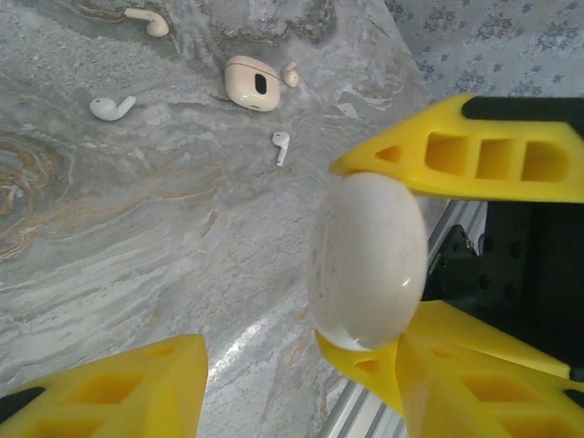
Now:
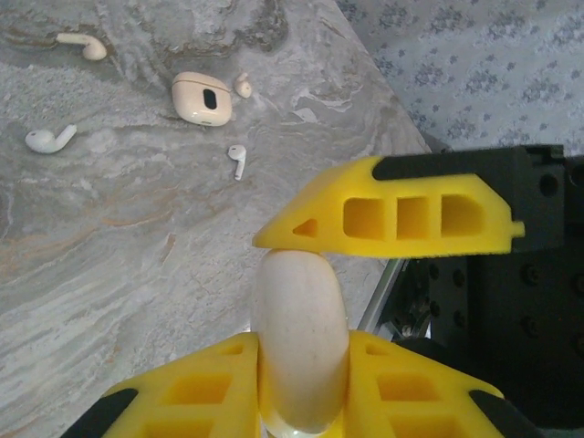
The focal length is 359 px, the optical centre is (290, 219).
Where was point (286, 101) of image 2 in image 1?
[330, 94]
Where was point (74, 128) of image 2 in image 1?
[133, 99]
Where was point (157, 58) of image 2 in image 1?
[213, 41]
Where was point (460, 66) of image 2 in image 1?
[503, 75]
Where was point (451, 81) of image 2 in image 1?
[492, 90]
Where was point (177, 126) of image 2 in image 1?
[226, 107]
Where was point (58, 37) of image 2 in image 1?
[126, 12]
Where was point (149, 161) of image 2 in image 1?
[198, 139]
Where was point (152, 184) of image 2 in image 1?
[200, 161]
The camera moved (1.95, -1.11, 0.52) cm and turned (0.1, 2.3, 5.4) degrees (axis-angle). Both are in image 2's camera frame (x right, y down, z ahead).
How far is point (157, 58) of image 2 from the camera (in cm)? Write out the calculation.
In image 1: (213, 41)
Lens distortion: small
With the camera's turn undone = (213, 41) rotated by (-0.1, -2.3, -5.4) degrees = (181, 49)
Shift in x = 181 − 157 = 24 px
Pixels from centre = 181 − 290 = -109 px
Depth = (focal length × move right − pixels from centre × move ahead) ÷ shift = (359 × 1.95 − (-109) × 0.52) ÷ 24 = (700.05 − (-56.68)) ÷ 24 = 756.73 ÷ 24 = 31.5 cm
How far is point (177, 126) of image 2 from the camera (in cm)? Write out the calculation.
In image 1: (226, 107)
Lens distortion: small
With the camera's turn undone = (226, 107) rotated by (-0.1, -2.3, -5.4) degrees = (201, 114)
Shift in x = 201 − 177 = 24 px
Pixels from centre = 201 − 290 = -89 px
Depth = (focal length × move right − pixels from centre × move ahead) ÷ shift = (359 × 1.95 − (-89) × 0.52) ÷ 24 = (700.05 − (-46.28)) ÷ 24 = 746.33 ÷ 24 = 31.1 cm
